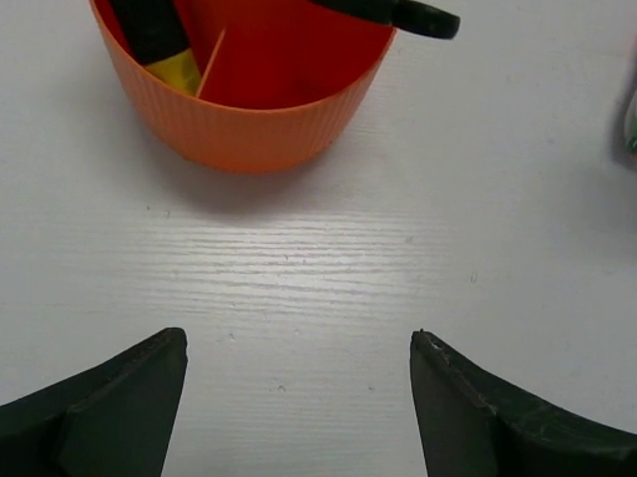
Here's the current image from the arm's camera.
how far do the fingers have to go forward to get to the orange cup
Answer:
Approx. 6.9 inches.
